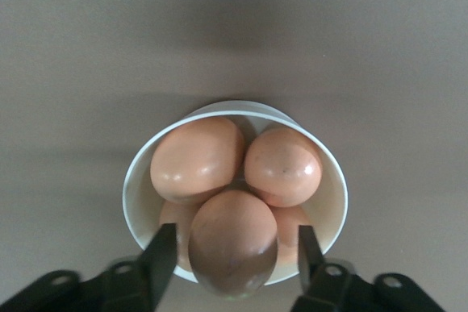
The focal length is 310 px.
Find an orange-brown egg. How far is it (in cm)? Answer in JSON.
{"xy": [282, 164], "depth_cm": 15.5}
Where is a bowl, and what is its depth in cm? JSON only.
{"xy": [325, 208], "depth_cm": 18.2}
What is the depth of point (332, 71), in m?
0.183
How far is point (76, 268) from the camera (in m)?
0.245
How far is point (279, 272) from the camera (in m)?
0.190
